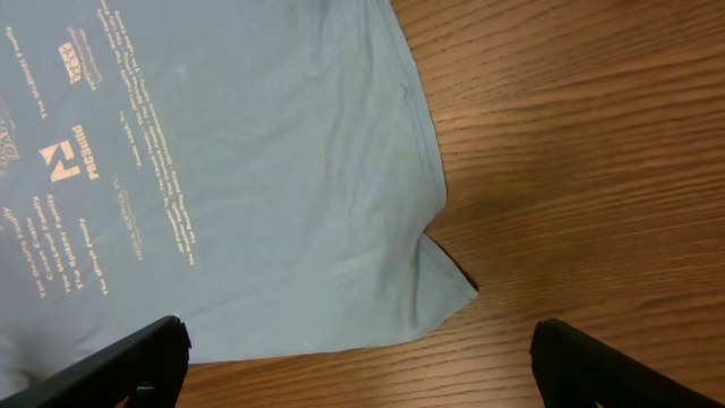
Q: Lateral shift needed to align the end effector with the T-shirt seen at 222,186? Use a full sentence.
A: The lateral move that lines the hand up with the T-shirt seen at 222,186 is 12.8 cm left.
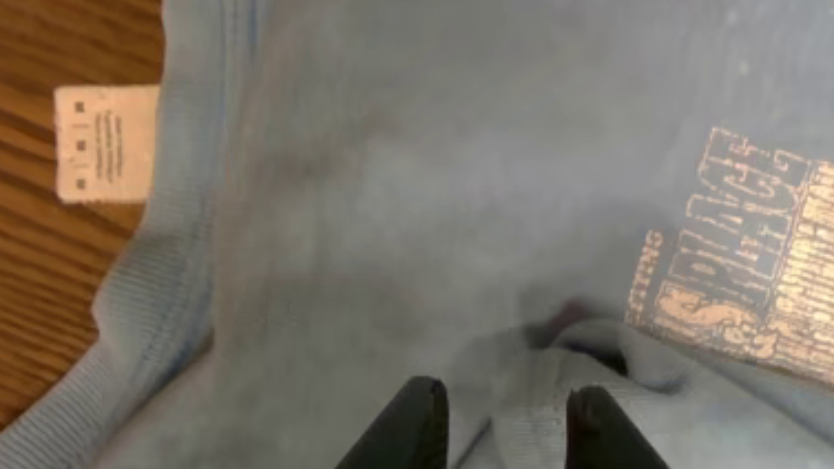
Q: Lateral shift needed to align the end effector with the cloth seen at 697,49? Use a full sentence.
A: The lateral move that lines the hand up with the cloth seen at 697,49 is 4.3 cm right.
